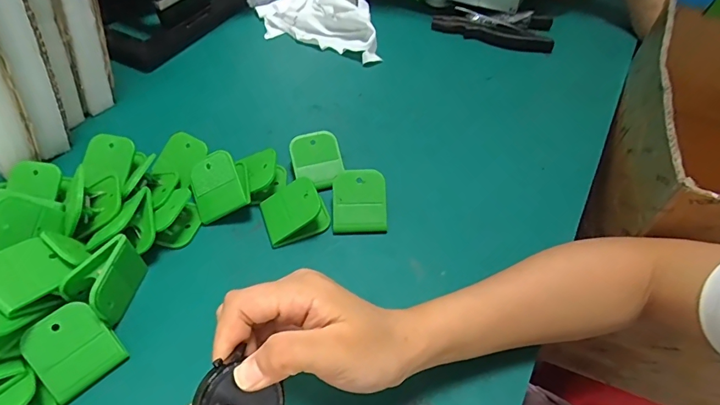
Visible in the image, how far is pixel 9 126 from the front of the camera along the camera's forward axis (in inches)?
14.71

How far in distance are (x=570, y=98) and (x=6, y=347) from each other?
1.824 ft

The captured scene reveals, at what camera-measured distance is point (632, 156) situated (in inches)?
15.40

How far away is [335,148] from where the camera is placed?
414 mm

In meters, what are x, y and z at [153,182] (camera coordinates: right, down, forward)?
(-0.187, -0.018, 0.390)

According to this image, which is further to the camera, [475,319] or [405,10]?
[405,10]

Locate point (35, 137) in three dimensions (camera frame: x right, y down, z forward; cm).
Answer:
(-29.9, -6.0, 39.7)

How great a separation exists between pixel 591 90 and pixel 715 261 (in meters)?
0.248

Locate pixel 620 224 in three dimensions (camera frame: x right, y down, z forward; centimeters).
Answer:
(23.1, 2.0, 38.4)

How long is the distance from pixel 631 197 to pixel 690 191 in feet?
0.248

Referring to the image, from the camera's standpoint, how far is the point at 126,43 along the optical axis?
52.1 centimetres

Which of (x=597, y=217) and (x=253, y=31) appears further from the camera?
(x=253, y=31)

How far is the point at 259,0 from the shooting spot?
617 millimetres

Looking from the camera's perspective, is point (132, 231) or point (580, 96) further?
point (580, 96)

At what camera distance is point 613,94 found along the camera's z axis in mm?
472

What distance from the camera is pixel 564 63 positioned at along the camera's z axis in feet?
1.704

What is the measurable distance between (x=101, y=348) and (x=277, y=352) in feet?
0.575

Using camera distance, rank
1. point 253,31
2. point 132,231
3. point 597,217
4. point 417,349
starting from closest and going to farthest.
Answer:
1. point 417,349
2. point 132,231
3. point 597,217
4. point 253,31

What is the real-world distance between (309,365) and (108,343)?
0.183m

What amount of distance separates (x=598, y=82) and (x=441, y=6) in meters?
0.240

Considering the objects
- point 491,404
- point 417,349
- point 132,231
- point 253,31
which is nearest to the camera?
point 417,349

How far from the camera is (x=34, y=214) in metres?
0.346

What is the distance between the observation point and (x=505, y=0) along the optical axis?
53.5 centimetres
